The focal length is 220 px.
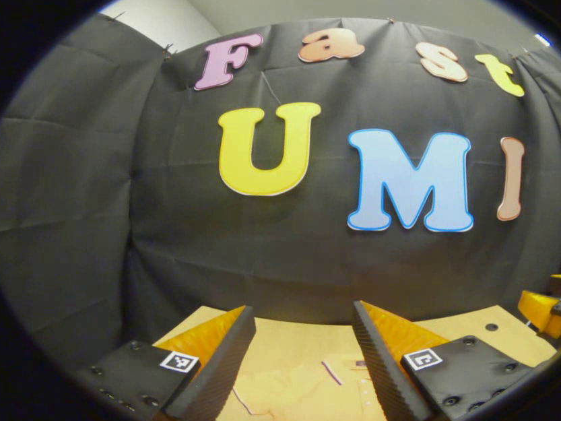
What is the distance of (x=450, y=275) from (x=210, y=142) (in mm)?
1017

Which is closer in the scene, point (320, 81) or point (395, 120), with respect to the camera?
point (395, 120)

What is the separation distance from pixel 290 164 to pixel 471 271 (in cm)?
76.2

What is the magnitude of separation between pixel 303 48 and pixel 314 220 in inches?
32.73

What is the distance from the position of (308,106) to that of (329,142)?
0.174m

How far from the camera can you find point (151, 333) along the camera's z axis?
82.5 cm

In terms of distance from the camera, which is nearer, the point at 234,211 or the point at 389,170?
the point at 389,170

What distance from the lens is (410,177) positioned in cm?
55.2

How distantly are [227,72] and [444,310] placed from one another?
55.20 inches

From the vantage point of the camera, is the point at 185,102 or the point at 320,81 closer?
the point at 320,81

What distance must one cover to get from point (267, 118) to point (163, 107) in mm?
564

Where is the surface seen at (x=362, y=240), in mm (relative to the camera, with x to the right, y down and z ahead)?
(240, 102, 593)

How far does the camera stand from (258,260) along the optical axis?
66.3 cm

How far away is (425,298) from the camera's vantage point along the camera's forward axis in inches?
21.37

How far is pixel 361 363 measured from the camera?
40.2 centimetres

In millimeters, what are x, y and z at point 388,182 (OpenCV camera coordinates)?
(315, -95, 571)

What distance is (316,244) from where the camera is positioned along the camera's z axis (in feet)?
2.052

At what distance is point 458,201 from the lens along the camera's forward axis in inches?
19.78

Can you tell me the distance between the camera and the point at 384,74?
568 mm

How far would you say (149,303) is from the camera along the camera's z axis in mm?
807

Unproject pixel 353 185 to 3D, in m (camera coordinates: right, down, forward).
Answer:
(0.214, -0.084, 0.606)
